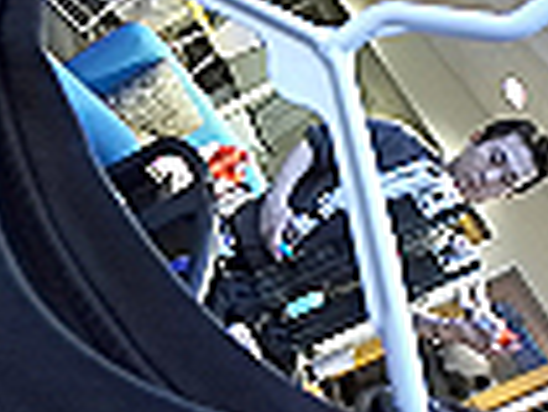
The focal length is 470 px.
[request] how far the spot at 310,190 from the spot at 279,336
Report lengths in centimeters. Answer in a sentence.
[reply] The vector from the spot at 310,190 to the spot at 279,336 has a length of 35.7 cm.
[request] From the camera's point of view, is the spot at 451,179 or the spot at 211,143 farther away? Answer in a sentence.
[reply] Of the spot at 211,143 and the spot at 451,179, the more distant from the viewpoint is the spot at 211,143.
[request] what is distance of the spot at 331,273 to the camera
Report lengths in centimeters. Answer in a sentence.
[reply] The spot at 331,273 has a depth from the camera of 101.4 cm.
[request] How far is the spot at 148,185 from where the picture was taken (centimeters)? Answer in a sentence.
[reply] Looking through the camera, the spot at 148,185 is about 98.6 cm away.
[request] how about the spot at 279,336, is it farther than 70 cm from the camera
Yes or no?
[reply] Yes
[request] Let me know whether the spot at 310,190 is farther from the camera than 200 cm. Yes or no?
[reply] No
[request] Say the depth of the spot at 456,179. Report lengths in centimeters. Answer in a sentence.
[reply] The z-distance from the camera to the spot at 456,179 is 107.4 cm.
